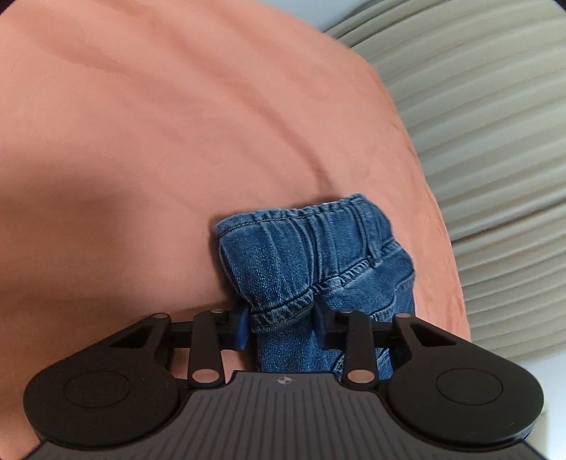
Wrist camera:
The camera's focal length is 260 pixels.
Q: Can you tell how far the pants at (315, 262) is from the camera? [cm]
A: 15.1
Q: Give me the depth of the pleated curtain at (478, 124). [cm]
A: 88.0
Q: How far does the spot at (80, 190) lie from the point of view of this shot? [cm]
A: 7.5
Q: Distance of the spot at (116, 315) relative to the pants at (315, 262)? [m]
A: 0.108
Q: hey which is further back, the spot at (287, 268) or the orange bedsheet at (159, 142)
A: spot at (287, 268)
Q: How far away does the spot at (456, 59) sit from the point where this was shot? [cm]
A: 79.1
